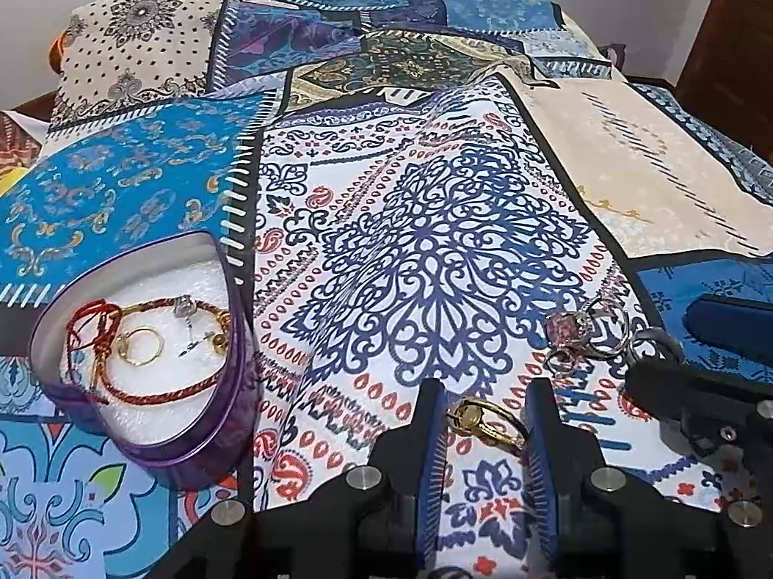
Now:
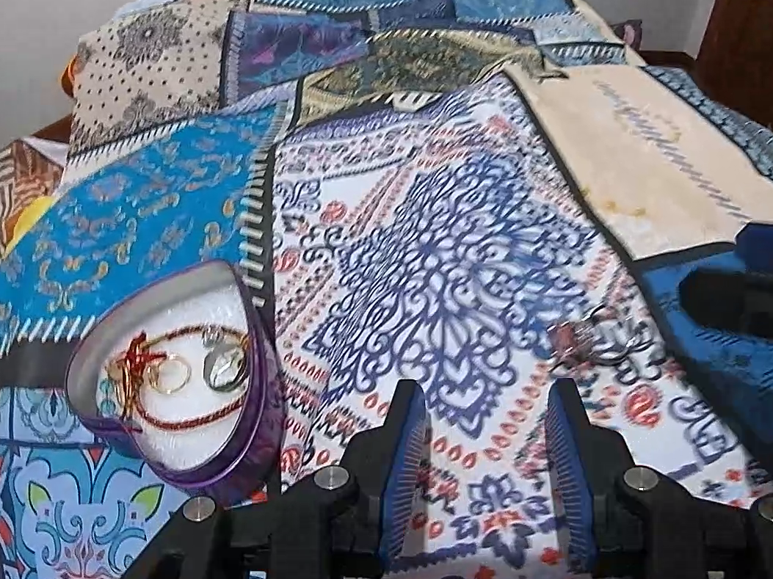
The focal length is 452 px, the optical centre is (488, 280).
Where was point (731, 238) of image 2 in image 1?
[720, 248]
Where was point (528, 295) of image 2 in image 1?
[524, 283]
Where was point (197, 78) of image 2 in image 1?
[186, 62]
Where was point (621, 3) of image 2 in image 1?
[606, 24]
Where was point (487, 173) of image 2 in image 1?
[483, 165]
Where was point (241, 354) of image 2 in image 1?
[219, 330]
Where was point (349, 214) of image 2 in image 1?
[336, 200]
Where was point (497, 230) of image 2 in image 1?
[493, 219]
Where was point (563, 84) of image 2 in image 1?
[553, 92]
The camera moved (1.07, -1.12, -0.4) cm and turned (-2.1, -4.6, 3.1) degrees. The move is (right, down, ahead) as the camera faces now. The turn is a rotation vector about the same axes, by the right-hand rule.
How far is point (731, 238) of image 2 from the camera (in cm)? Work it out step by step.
In image 1: (720, 248)
Lens distortion: too large to triangulate
Estimated depth: about 20.0 cm
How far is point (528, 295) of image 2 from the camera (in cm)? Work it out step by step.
In image 1: (524, 283)
Lens distortion: small
Corrected for the turn = (524, 283) rotated by (2.1, 4.6, -3.1) degrees = (561, 263)
Disparity in x = 561 - 528 = 33 px
Pixels from centre = 561 - 488 = 73 px
Depth = (focal length * move right - pixels from centre * move ahead) / disparity = (452 * 1.07 - 73 * (-0.4)) / 33 = (483.64 - (-29.2)) / 33 = 512.84 / 33 = 15.5 cm
